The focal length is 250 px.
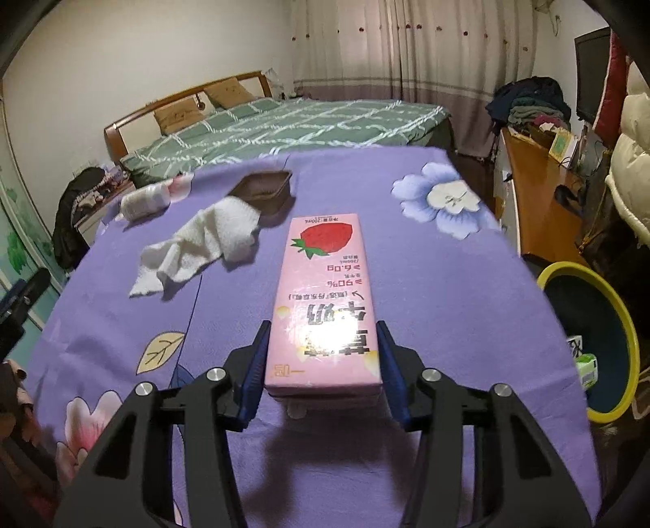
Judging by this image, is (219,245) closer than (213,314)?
No

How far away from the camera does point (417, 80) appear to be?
202.2 centimetres

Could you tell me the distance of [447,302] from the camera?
16.7 cm

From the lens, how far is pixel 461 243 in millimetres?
207

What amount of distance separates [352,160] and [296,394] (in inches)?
12.44

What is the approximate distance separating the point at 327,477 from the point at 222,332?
124mm

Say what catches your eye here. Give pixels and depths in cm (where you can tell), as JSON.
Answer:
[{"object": "wooden desk", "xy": [532, 211], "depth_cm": 52.4}, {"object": "yellow-rimmed bin", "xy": [625, 325]}, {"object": "purple flowered tablecloth", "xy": [447, 309], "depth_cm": 16.3}, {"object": "crumpled white tissue", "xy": [202, 244], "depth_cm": 23.3}, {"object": "pink strawberry milk carton", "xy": [325, 293], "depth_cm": 11.9}, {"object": "small brown tray", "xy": [263, 191]}]

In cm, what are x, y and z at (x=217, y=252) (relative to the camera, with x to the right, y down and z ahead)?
(-10.6, -1.3, 23.5)

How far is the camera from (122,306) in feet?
0.658

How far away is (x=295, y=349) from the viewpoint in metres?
0.098

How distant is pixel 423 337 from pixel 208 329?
0.514 feet

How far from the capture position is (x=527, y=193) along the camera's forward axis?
1.970ft

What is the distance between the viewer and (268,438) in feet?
0.377

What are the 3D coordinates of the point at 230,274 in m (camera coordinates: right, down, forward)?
(-0.082, 0.008, 0.215)

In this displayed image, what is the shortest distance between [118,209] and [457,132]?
2872 mm

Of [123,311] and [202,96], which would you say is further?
[202,96]

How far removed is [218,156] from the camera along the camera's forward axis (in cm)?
109.3

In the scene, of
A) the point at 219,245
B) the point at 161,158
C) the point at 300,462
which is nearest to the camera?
the point at 300,462
